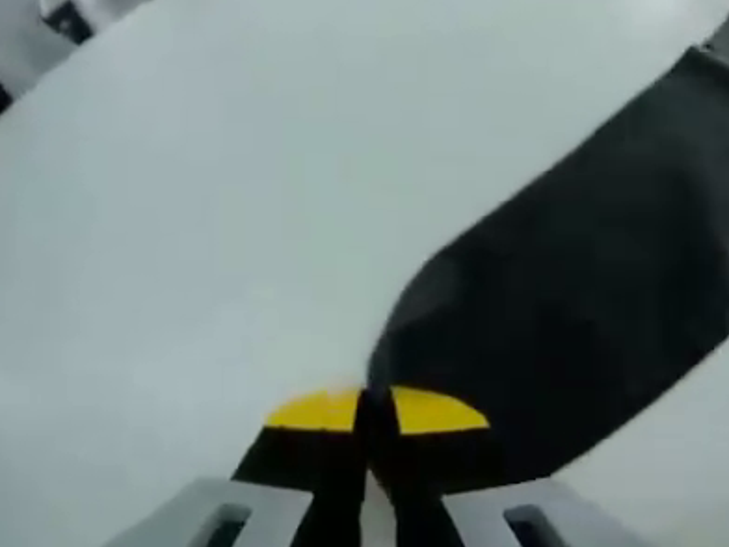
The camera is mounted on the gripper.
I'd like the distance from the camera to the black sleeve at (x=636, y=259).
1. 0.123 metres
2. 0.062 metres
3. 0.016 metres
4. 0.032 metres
1.
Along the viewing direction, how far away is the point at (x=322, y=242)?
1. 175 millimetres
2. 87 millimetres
1.
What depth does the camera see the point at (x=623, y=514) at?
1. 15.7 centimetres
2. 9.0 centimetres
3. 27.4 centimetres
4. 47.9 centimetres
2.
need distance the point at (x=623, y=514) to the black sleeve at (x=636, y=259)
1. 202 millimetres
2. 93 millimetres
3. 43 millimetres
2.
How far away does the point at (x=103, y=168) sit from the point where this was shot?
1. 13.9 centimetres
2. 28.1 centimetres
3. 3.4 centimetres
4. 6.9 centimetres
2.
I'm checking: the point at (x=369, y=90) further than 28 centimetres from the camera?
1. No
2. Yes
1.
